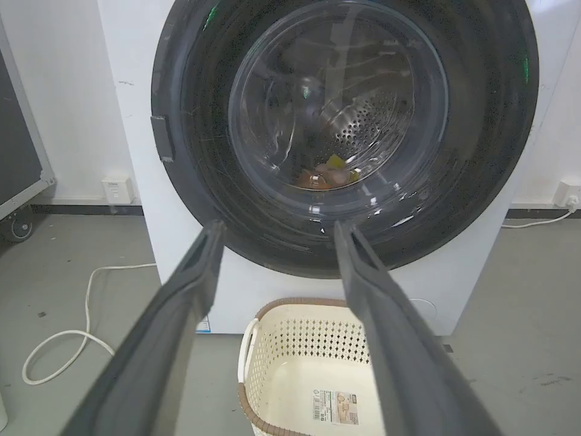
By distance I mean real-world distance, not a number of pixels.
Q: What's the straight distance from the spot at pixel (443, 307) over to the spot at pixel (474, 36)? Reply in plain English.
A: About 49.3 cm, straight-line.
Q: From where this photo was taken, how far away is the spot at pixel (17, 170)? Reply in plain English.
A: 89.8 cm.
Q: Find the depth of the spot at pixel (462, 310). Reply in plain English.
A: Looks like 61.6 cm.
Q: Give the depth of the spot at pixel (443, 307) relative to the camera. Reply in plain English.
A: Roughly 61.2 cm from the viewpoint.
